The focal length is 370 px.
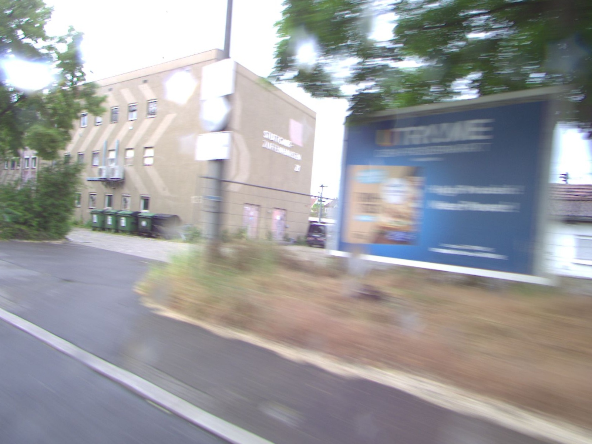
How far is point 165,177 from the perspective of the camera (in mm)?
22687

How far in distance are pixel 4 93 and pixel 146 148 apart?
12300 millimetres

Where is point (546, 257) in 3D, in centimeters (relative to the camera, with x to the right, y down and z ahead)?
(367, 50, 541)

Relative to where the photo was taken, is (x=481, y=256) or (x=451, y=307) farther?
(x=481, y=256)

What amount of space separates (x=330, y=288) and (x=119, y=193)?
2345 cm

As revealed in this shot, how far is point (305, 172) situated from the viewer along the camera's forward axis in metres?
29.9

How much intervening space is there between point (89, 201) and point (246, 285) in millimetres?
26508

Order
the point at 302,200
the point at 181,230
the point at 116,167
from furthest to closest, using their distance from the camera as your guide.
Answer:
the point at 302,200 → the point at 116,167 → the point at 181,230

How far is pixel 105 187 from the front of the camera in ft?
86.2

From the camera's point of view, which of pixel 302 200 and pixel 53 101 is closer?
pixel 53 101

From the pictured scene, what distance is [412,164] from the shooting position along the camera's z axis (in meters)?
6.75

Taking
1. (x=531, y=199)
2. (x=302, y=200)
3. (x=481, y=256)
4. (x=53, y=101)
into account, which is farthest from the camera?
(x=302, y=200)

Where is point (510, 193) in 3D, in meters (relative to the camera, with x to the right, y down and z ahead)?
(3.34, -0.42, 5.79)

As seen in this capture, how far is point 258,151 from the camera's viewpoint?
24562mm

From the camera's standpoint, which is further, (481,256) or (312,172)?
(312,172)

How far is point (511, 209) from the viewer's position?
578cm

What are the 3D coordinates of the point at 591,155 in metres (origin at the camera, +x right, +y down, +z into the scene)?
(3.68, -0.80, 4.65)

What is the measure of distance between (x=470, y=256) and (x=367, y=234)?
74.4 inches

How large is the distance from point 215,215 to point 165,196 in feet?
56.9

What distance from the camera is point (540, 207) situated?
5543 millimetres

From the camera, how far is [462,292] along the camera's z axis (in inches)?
253

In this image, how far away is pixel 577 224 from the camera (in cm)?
1593

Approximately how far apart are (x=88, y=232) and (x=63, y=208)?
8434 mm
